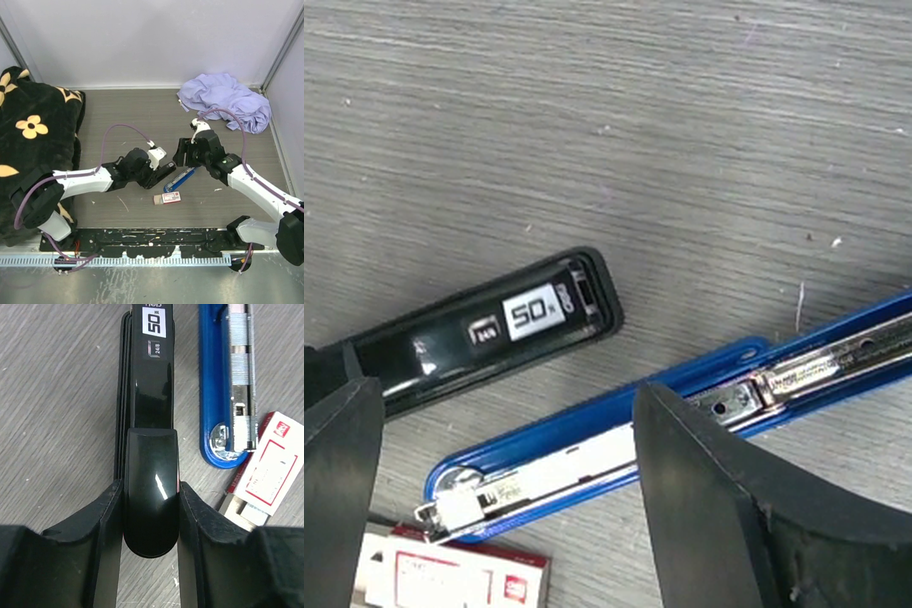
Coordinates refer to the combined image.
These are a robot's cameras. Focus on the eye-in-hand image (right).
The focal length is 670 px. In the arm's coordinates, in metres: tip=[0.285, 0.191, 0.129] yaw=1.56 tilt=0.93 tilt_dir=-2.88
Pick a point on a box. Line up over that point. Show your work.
Box: pixel (466, 589)
Where the gripper would land: (614, 365)
Offset right in the picture ≈ -0.059 m
Offset up in the picture ≈ -0.093 m
Picture right, in the arm's axes = (cos(yaw), sin(yaw)) = (cos(1.56), sin(1.56)) = (0.011, 1.000)
Picture up, in the arm's axes = (-sin(yaw), cos(yaw)) = (-1.000, 0.011)
Move = offset right × picture right + offset up × picture up = -0.059 × (0.011, 1.000) + (-0.093) × (-1.000, 0.011) = (0.092, -0.060) m
Target = tip + move = (0.285, 0.191) + (0.092, -0.060) = (0.377, 0.131) m
Length of the move = √(0.092² + (-0.060)²) = 0.110 m
Lined up before moving (within 0.02 m)? 0.110 ≥ 0.02, so no
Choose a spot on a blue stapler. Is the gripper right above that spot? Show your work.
Blue stapler: pixel (746, 396)
Where the gripper would land: (614, 365)
Offset right in the picture ≈ 0.049 m
Offset up in the picture ≈ -0.008 m
Picture right, in the arm's axes = (cos(yaw), sin(yaw)) = (cos(1.56), sin(1.56)) = (0.011, 1.000)
Picture up, in the arm's axes = (-sin(yaw), cos(yaw)) = (-1.000, 0.011)
Move = offset right × picture right + offset up × picture up = 0.049 × (0.011, 1.000) + (-0.008) × (-1.000, 0.011) = (0.009, 0.049) m
Target = tip + move = (0.285, 0.191) + (0.009, 0.049) = (0.294, 0.240) m
Length of the move = √(0.009² + 0.049²) = 0.050 m
Lined up (within 0.02 m)? 0.050 ≥ 0.02, so no
